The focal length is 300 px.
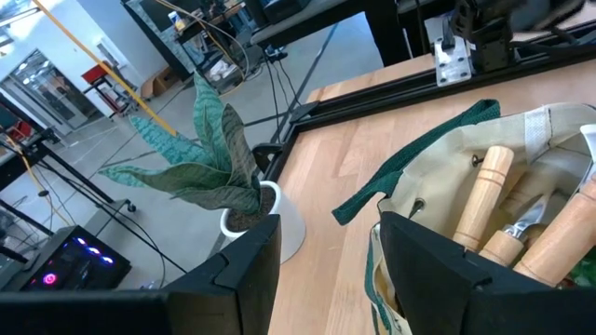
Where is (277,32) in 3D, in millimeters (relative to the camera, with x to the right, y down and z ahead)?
(-68, -402, 873)

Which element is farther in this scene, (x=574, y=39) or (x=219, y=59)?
(x=219, y=59)

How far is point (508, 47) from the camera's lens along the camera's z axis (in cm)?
43.4

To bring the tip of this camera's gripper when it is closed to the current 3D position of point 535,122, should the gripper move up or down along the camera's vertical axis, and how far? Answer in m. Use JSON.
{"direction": "up", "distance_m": 0.051}

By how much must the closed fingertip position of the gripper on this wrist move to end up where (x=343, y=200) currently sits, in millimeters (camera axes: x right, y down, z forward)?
(51, 24, 323)

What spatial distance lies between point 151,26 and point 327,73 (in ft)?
9.780

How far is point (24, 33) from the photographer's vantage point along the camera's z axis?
4626 mm

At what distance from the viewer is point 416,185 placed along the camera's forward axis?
22.6 centimetres

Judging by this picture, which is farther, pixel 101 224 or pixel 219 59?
pixel 219 59

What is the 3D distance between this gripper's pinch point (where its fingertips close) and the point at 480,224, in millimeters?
150

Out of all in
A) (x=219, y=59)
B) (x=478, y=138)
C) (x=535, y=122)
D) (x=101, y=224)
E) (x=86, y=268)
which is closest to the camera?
(x=535, y=122)

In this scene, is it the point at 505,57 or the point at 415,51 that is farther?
the point at 415,51

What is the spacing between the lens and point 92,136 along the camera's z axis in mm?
5123

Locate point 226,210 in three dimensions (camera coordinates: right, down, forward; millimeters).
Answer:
(-101, 55, 412)

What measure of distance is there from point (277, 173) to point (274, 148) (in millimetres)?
57

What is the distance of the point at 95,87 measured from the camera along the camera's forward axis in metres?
5.233

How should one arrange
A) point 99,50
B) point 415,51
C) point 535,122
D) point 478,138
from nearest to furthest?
point 535,122 → point 478,138 → point 415,51 → point 99,50

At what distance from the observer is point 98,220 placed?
260.7cm

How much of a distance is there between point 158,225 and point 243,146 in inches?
93.70

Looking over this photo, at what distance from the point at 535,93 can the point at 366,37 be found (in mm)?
3158

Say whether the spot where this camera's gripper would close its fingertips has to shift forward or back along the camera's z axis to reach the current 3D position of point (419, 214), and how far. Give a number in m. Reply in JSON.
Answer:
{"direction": "forward", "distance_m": 0.116}

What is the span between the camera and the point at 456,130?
22.6 centimetres

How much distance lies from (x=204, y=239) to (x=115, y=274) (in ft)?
2.230

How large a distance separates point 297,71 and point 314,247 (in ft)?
10.879

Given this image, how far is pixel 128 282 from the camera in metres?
2.010

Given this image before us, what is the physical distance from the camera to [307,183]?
1.637 feet

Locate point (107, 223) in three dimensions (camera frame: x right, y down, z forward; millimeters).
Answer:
(-1657, 459, 2569)
